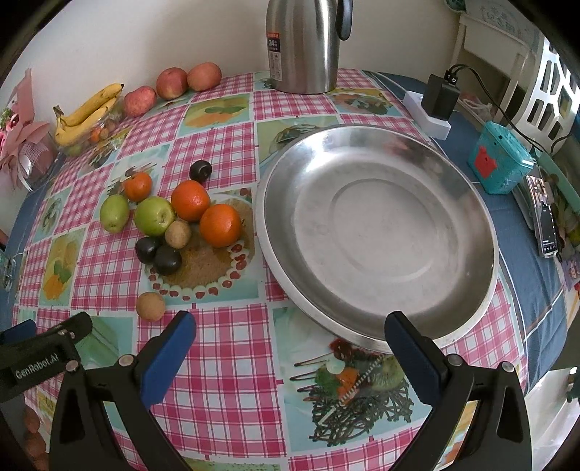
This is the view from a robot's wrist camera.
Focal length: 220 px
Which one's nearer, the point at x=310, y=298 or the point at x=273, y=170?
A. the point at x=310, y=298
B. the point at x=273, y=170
A
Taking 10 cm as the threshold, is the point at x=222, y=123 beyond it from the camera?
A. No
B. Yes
B
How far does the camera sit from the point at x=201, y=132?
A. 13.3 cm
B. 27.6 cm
B
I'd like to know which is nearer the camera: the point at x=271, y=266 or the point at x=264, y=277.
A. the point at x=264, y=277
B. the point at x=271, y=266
B
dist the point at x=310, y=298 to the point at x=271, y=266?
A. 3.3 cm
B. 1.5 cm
A
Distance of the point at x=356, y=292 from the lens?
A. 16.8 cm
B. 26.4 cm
A
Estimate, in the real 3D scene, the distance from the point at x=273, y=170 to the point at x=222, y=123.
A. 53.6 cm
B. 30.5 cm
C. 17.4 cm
C
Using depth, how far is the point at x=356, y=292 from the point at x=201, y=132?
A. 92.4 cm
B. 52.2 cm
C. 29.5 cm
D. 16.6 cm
C
